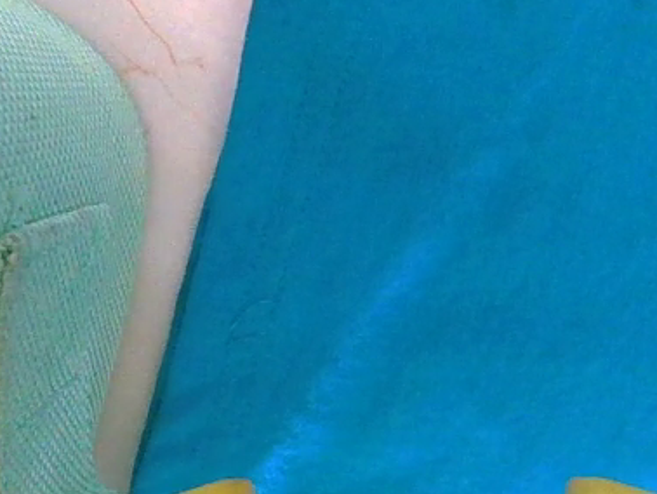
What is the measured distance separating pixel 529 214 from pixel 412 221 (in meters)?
0.03

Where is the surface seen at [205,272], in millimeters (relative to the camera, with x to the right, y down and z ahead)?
(-26, 5, 149)

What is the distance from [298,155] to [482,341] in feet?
0.19

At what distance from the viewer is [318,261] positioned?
0.483 feet

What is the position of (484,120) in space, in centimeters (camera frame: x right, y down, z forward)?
(3.2, -2.6, 13.8)

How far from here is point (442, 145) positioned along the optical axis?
140 millimetres

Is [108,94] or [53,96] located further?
[108,94]

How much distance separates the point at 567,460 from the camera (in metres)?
0.15

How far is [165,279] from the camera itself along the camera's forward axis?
0.498 feet

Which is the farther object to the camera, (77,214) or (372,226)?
(372,226)

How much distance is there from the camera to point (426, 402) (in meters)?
0.15

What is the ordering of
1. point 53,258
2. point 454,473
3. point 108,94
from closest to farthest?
point 53,258
point 108,94
point 454,473

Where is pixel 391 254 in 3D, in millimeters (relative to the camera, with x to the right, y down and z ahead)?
(14, 2, 146)

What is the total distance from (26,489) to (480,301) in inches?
3.59

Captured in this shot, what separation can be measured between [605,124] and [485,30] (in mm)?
31

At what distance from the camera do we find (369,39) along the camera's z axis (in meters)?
0.14

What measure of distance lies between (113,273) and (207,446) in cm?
4.8

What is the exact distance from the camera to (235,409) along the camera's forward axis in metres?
0.15

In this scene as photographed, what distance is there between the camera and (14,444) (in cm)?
10.1

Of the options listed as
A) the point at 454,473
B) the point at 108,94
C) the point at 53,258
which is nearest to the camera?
the point at 53,258

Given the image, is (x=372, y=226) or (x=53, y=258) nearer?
(x=53, y=258)

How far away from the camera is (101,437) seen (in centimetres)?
16.0

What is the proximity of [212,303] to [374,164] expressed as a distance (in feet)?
0.15
